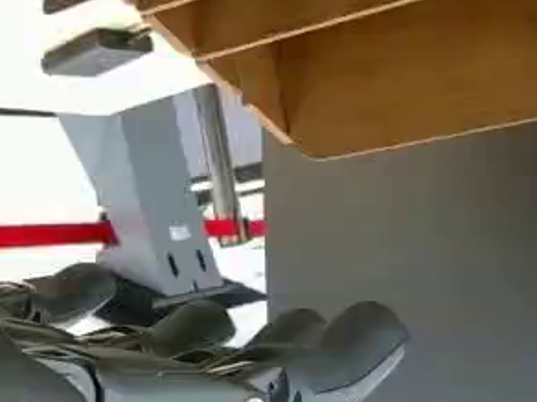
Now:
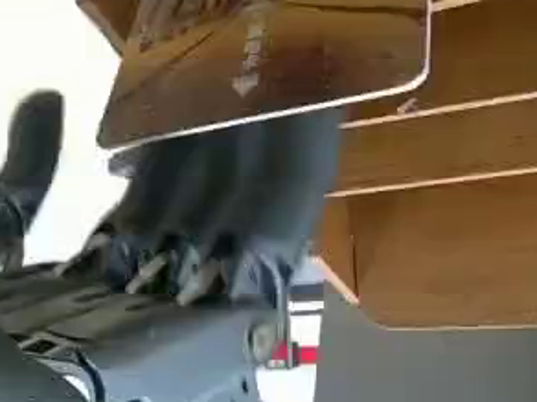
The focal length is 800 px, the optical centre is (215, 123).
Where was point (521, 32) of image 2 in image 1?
out of view
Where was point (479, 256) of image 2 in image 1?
[390, 84]
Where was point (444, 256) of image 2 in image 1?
[360, 89]
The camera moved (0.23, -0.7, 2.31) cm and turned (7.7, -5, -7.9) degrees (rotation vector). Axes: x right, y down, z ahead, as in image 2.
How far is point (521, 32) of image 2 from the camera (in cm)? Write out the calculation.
In image 1: out of view, so can't triangulate
Estimated depth ≈ 16.1 cm
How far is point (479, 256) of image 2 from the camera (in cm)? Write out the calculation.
In image 1: (390, 84)
Lens distortion: small
With the camera's turn undone = (390, 84) rotated by (-7.7, 5, 7.9) degrees = (462, 222)
Shift in y = 222 − 256 = -34 px
Pixels from centre = 222 − 123 = 99 px
Depth = (focal length × move down − pixels from centre × move ahead) / shift = (800 × (-0.7) − 99 × 2.31) / (-34) = (-560 − 228.69) / (-34) = -788.69 / (-34) = 23.2 cm
